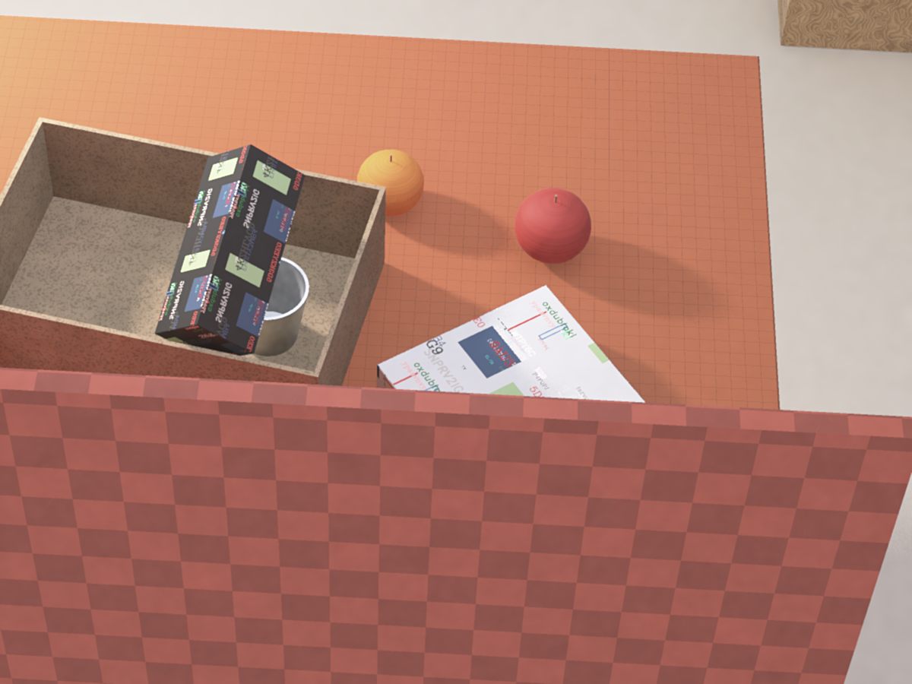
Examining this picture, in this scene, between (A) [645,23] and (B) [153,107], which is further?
(A) [645,23]

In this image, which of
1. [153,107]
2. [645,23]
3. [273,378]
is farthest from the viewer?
[645,23]

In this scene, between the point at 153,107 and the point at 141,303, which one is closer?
the point at 141,303

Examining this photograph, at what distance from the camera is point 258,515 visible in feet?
5.994

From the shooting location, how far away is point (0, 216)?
237.7 centimetres

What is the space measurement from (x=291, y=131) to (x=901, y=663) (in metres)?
1.173

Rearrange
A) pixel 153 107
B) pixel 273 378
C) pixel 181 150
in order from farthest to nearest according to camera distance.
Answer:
pixel 153 107 → pixel 181 150 → pixel 273 378

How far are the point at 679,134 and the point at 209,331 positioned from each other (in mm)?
670

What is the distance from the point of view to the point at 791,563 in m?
1.848

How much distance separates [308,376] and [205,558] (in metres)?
0.400

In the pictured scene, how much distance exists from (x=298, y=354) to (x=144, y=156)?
0.270m

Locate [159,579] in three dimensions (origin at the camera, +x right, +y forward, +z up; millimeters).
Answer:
(-245, 1905, -196)

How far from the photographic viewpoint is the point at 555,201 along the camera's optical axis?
2.457 metres

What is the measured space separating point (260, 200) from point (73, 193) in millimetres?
316

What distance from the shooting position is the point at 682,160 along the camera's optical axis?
2.608m

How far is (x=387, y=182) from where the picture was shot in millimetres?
2490

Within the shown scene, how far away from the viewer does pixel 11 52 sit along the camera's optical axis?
2680 mm

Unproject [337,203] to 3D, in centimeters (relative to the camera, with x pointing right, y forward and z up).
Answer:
(-12.5, 243.4, 14.6)

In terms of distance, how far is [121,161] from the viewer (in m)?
2.465

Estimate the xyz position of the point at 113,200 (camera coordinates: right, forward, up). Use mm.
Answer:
(-373, 2518, 155)

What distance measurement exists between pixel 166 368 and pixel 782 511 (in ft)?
2.441

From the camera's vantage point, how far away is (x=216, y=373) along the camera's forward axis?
2.279m
